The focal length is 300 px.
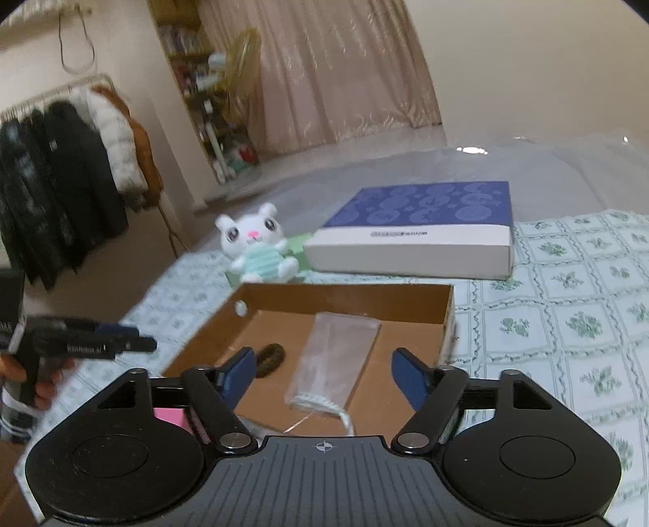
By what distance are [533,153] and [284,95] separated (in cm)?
171.5

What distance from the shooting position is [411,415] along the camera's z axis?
0.279 m

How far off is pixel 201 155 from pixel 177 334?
1591 millimetres

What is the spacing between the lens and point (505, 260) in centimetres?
36.7

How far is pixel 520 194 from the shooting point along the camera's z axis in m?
0.563

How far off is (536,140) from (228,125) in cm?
192.8

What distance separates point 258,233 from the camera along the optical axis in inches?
21.59

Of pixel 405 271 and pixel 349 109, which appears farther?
pixel 349 109

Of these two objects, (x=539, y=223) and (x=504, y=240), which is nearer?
(x=504, y=240)

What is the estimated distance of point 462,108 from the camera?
0.955 metres

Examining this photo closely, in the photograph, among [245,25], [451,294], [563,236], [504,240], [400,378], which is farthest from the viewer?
[245,25]

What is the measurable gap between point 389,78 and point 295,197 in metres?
1.216

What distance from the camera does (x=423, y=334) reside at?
0.361 meters

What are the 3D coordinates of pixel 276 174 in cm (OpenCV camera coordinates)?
(-26.9, -58.6, 160.3)

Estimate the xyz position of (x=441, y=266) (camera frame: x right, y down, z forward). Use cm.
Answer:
(17.4, -2.0, 42.6)

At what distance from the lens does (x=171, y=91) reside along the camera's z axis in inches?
57.65

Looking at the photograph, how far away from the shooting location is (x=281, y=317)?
0.486 metres

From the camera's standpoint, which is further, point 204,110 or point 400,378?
point 204,110

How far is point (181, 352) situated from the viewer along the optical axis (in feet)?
1.271

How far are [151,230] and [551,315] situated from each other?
68.71 inches

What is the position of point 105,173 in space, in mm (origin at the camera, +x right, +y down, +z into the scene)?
(-836, -406, 883)

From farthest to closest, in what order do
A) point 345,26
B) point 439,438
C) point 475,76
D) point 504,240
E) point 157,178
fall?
1. point 345,26
2. point 157,178
3. point 475,76
4. point 504,240
5. point 439,438

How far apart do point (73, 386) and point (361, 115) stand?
2.033 metres
